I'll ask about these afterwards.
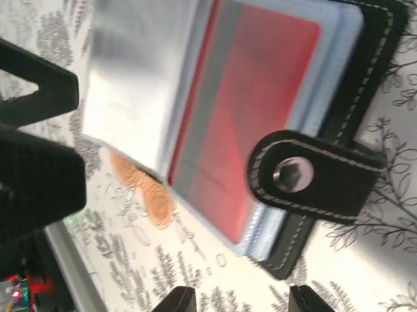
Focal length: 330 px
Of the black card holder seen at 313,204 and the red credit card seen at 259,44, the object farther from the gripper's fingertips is the red credit card.
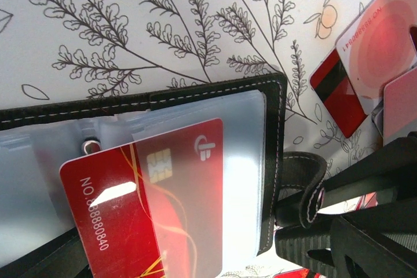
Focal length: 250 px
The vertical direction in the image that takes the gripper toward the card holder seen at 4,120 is up.
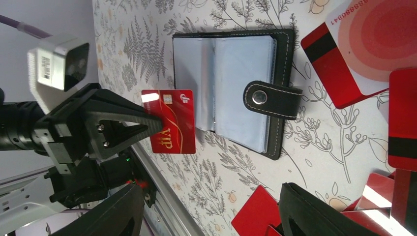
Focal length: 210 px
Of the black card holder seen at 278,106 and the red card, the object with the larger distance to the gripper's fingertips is the red card.
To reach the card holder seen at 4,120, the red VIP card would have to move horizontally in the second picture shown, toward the left.
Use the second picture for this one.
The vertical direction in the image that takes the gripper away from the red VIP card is down.
